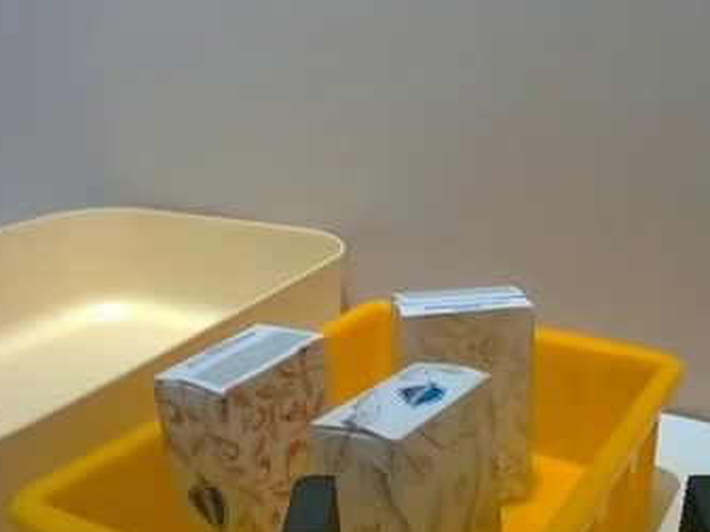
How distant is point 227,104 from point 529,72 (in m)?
0.225

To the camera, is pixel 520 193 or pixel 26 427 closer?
pixel 26 427

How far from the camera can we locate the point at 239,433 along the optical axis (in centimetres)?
30.1

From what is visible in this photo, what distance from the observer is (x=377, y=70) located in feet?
1.735

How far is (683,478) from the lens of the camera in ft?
1.348

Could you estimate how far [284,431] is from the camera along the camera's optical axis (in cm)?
32.3

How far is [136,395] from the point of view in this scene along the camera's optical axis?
0.376 metres

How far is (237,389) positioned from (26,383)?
31.1 centimetres

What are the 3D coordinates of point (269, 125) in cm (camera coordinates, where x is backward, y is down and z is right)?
(-58.7, -9.5, -5.7)

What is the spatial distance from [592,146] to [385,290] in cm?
17.8

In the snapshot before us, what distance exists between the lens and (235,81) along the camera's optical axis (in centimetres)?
59.1

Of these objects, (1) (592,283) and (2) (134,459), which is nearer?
(2) (134,459)

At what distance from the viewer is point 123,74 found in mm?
646

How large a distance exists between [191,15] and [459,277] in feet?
0.839

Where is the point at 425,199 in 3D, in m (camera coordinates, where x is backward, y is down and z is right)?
(-0.536, -0.042, 0.046)

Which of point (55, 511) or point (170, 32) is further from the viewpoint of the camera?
point (170, 32)

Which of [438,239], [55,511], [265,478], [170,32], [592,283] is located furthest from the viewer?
[170,32]

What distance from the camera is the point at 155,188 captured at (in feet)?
2.182

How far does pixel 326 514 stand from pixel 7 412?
41.7 centimetres

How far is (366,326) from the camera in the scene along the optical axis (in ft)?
1.497

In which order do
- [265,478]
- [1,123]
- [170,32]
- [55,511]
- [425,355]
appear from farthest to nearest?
[1,123] > [170,32] > [425,355] > [265,478] > [55,511]

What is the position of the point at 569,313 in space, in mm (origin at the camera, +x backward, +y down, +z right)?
(-505, 29, 133)

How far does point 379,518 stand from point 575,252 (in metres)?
0.276
